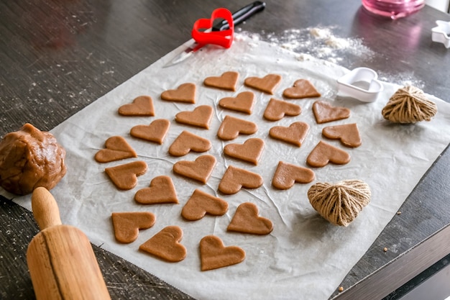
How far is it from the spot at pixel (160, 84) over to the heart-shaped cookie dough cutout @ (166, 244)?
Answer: 1 foot.
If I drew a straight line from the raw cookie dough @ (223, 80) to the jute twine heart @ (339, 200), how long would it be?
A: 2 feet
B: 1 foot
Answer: B: 1 foot
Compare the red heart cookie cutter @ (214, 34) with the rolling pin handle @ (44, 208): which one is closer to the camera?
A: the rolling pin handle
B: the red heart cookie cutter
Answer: A: the rolling pin handle
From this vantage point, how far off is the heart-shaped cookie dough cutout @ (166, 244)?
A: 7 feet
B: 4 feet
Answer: B: 4 feet
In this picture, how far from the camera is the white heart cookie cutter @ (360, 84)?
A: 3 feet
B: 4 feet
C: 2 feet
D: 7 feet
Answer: B: 4 feet
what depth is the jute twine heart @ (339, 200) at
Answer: 4 feet.
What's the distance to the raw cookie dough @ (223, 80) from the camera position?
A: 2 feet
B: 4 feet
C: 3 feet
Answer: B: 4 feet
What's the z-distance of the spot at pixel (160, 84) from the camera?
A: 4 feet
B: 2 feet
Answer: A: 4 feet
